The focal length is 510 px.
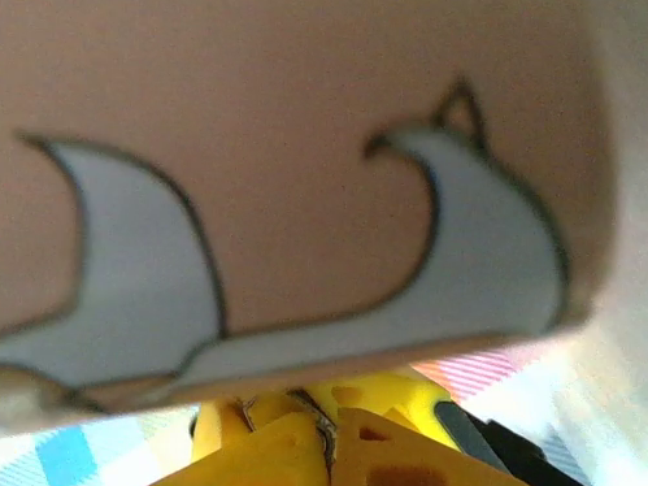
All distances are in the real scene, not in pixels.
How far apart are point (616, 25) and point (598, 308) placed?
0.477ft

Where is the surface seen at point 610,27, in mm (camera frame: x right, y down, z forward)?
(63, -47, 111)

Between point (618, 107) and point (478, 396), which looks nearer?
point (618, 107)

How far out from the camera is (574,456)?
547 millimetres

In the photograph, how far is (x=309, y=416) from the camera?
8.6cm

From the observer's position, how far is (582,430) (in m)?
0.420

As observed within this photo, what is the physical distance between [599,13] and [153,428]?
80.4cm

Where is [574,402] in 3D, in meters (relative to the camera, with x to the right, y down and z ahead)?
(0.191, 0.121, 0.386)

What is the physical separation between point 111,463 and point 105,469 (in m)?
0.013

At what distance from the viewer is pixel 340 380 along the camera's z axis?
104 mm

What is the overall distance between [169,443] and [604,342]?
0.685m

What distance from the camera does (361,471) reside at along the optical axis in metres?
0.069

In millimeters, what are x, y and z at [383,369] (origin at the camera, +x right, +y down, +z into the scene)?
(13, 27, 108)

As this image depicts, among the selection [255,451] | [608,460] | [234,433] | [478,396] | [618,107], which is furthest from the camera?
[478,396]

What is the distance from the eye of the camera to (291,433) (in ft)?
0.264

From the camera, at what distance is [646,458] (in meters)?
0.289

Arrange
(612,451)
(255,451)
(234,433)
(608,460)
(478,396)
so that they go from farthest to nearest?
(478,396) → (608,460) → (612,451) → (234,433) → (255,451)

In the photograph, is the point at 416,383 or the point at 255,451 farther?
the point at 416,383

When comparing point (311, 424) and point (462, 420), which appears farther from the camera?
point (462, 420)

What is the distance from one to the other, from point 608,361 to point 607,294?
0.067 meters

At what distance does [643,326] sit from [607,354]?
0.212 ft

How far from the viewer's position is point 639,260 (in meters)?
0.160

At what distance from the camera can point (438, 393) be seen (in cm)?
11.2
